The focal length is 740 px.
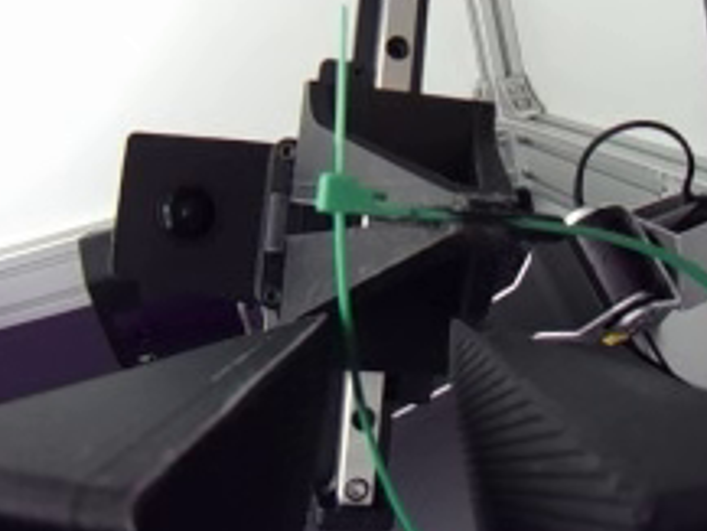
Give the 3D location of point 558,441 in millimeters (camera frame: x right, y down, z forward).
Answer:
(18, 16, 63)

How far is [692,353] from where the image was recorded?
631 mm

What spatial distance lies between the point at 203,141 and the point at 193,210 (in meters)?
0.02

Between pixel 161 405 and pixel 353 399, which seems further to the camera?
pixel 353 399

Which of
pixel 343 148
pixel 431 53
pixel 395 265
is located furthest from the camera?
pixel 431 53

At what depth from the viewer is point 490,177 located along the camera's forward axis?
17.5cm

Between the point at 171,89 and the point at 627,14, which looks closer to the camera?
the point at 627,14

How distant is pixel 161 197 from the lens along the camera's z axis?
0.678 feet

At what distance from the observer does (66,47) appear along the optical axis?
2.336 ft

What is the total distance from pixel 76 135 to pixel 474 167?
0.66 m

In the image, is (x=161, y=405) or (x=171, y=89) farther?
(x=171, y=89)

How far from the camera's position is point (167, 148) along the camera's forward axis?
0.673ft

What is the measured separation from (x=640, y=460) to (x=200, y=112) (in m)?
0.76

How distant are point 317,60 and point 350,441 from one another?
644 millimetres

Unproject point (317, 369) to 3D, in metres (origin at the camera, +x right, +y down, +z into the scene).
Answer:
(-0.005, 0.015, 0.102)

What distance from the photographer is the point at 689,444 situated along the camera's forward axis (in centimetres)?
5.3

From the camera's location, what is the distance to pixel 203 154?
0.21 metres

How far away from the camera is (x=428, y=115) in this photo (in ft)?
0.60

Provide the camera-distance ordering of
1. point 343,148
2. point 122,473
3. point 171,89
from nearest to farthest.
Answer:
point 122,473, point 343,148, point 171,89

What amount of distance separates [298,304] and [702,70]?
17.57 inches

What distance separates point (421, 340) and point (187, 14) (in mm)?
653

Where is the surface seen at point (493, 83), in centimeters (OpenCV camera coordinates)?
(15.7, -20.2, 80.0)

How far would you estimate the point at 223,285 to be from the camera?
0.694 ft
